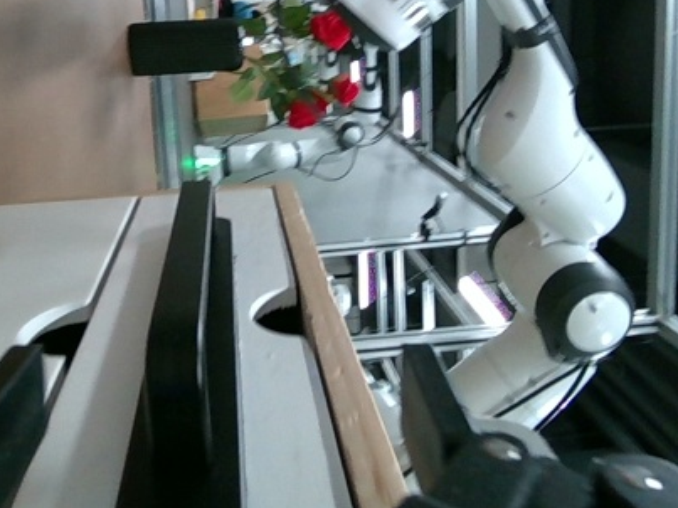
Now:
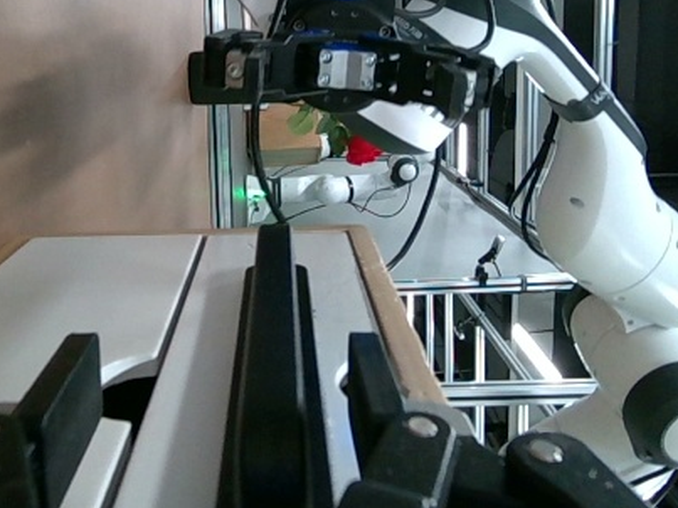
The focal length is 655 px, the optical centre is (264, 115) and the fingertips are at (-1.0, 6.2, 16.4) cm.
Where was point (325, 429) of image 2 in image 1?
[235, 351]
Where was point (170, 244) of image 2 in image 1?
[106, 206]
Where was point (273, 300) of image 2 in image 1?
[189, 245]
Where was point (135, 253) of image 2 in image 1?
[72, 216]
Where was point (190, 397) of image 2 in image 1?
[117, 338]
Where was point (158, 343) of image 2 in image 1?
[91, 293]
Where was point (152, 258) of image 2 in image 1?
[88, 219]
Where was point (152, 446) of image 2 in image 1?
[81, 381]
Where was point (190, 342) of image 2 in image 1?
[120, 291]
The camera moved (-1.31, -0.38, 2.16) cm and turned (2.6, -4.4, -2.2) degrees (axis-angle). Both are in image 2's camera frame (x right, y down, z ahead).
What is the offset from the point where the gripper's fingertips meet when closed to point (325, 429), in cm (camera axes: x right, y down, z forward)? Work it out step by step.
In image 1: (235, 351)
Lens distortion: small
Corrected for the turn = (235, 351) rotated by (-2.6, 4.4, 2.2) degrees = (275, 385)
Shift in x = 275 - 325 = -50 px
Pixels from centre = 275 - 264 = 11 px
Depth = (focal length * move right - pixels from centre * move ahead) / shift = (655 * (-1.31) - 11 * 2.16) / (-50) = (-858.05 - 23.76) / (-50) = -881.81 / (-50) = 17.6 cm
Right of the camera = (x - centre x) * depth / focal length = (325 - 264) * 17.6 / 655 = 1.6 cm
Down from the camera = (y - centre y) * depth / focal length = (429 - 115) * 17.6 / 655 = 8.4 cm
From the fingertips = (right, down, depth) - fingertips = (1.6, 8.4, 17.6) - (-1.0, 6.2, 16.4) = (2.6, 2.2, 1.2) cm
Between the fingers? no
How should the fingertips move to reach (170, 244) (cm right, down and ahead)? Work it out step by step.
In image 1: (106, 206)
Lens distortion: small, but the point shifts too little to triangulate reliably
Estimated depth ≈ 35.6 cm
Right of the camera = (x - centre x) * depth / focal length = (170 - 264) * 35.6 / 655 = -5.1 cm
Down from the camera = (y - centre y) * depth / focal length = (244 - 115) * 35.6 / 655 = 7.0 cm
From the fingertips = (right, down, depth) - fingertips = (-5.1, 7.0, 35.6) - (-1.0, 6.2, 16.4) = (-4.1, 0.8, 19.2) cm
Between the fingers? no
